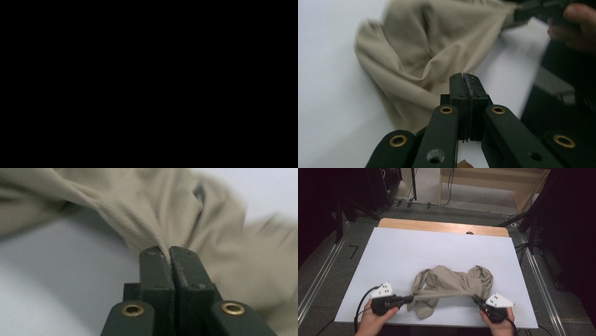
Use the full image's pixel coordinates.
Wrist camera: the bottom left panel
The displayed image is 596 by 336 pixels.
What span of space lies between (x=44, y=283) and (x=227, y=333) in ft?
0.470

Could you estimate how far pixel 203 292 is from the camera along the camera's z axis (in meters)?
0.082

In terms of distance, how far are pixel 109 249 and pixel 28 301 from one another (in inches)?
2.61

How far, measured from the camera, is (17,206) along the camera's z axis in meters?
0.218

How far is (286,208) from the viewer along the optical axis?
0.236 m

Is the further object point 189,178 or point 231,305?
point 189,178

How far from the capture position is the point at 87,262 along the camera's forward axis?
18.9 centimetres

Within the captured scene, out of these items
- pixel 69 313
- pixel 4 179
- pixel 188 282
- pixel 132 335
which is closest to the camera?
pixel 132 335

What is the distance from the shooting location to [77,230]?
0.211 m

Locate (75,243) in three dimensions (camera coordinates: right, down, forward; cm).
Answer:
(-5.6, -0.7, 20.2)

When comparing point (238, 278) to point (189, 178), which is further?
point (189, 178)

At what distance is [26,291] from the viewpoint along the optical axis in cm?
17.2

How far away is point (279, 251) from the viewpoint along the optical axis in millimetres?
200

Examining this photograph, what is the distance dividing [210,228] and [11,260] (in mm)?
149

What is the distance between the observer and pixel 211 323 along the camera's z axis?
7.5 cm

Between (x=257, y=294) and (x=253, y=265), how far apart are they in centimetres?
2.5

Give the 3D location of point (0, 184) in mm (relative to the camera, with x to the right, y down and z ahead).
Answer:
(-120, -55, 218)
